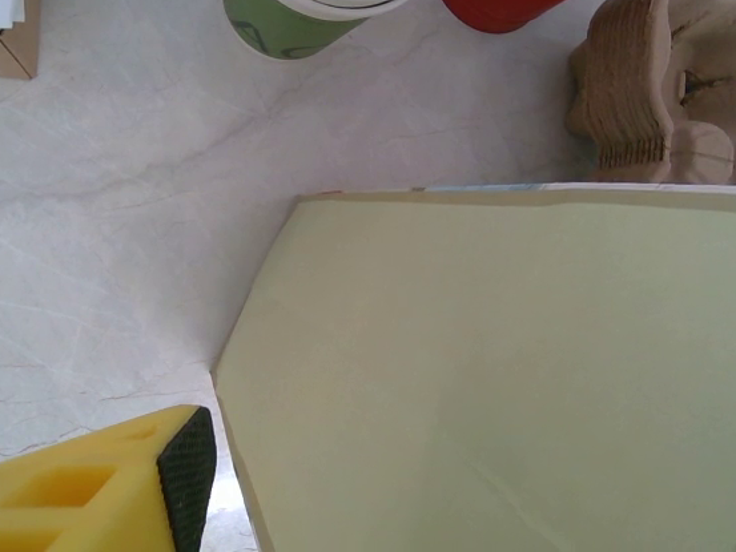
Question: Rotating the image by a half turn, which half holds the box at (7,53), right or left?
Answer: right

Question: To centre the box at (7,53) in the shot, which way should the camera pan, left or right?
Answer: left

